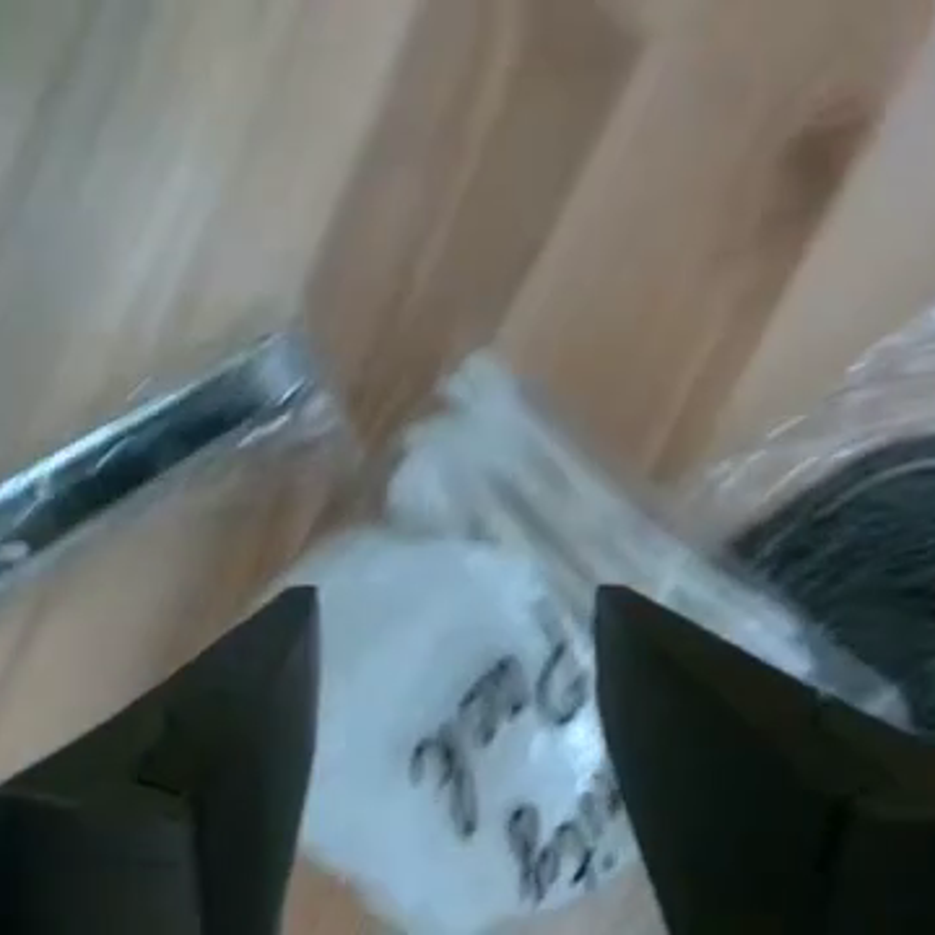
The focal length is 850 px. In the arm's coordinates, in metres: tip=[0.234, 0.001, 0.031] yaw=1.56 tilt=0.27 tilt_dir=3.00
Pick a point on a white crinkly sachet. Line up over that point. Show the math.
White crinkly sachet: pixel (481, 715)
Spot straight below the gripper: (452, 586)
Gap right in the picture: about 0.005 m
Gap up in the picture: about -0.021 m
Picture right, in the arm's axes = (cos(yaw), sin(yaw)) = (cos(1.56), sin(1.56)) = (0.011, 1.000)
Picture up, in the arm's axes = (-sin(yaw), cos(yaw)) = (-1.000, 0.011)
Move = gap right * picture right + gap up * picture up = 0.005 * (0.011, 1.000) + (-0.021) * (-1.000, 0.011) = (0.021, 0.005) m
Target = tip + move = (0.234, 0.001) + (0.021, 0.005) = (0.255, 0.006) m
Distance to move = sqrt(0.021^2 + 0.005^2) = 0.022 m
Lined up already (within 0.02 m)? 0.022 >= 0.02, so no
